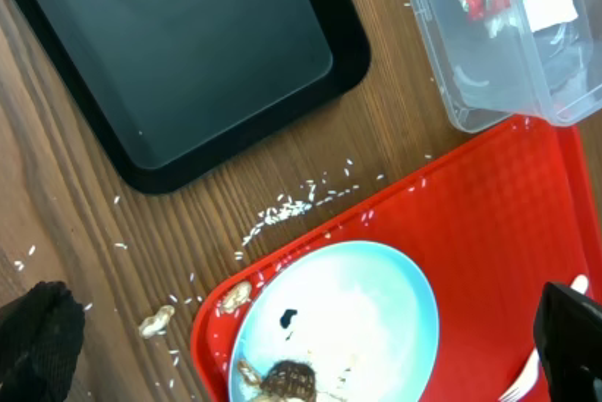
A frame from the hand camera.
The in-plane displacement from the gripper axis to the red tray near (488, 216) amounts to 17.0 centimetres to the right and 19.0 centimetres down.
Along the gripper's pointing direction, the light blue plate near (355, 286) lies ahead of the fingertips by 22.3 centimetres.
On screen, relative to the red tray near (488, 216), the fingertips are lower.
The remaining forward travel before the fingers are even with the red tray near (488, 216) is 29.9 centimetres.
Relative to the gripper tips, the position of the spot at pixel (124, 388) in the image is lower.
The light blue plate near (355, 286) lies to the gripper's right.
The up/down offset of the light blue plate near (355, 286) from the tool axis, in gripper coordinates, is 20.6 centimetres down.
